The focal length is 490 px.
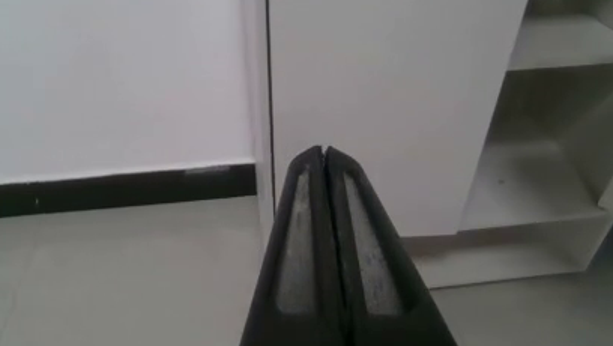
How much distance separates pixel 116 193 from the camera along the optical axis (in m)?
0.92

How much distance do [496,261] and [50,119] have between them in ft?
2.74

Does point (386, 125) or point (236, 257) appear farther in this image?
point (236, 257)

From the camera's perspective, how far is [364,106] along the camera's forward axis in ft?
1.94

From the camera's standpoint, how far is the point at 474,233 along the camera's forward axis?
899mm

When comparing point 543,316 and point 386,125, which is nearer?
point 386,125

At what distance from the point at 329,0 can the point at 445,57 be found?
0.16 meters

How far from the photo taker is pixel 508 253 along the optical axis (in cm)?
91.1

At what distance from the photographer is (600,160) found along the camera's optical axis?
82.0 cm

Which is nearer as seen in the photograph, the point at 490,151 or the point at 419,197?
the point at 419,197

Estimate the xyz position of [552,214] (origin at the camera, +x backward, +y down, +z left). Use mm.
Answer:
(-803, 67, -396)

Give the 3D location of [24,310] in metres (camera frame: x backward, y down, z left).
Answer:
(-0.768, 0.227, 0.465)

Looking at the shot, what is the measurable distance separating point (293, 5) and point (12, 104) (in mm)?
566

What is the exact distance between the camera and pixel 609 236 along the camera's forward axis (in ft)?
3.19

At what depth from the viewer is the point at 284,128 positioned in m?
0.59

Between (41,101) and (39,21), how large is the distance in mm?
136

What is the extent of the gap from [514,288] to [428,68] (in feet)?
1.67

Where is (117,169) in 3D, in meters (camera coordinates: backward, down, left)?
(-0.902, -0.007, 0.358)

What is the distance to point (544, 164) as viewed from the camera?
890mm

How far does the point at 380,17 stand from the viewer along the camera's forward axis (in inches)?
20.72

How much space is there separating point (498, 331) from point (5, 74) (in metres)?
0.91
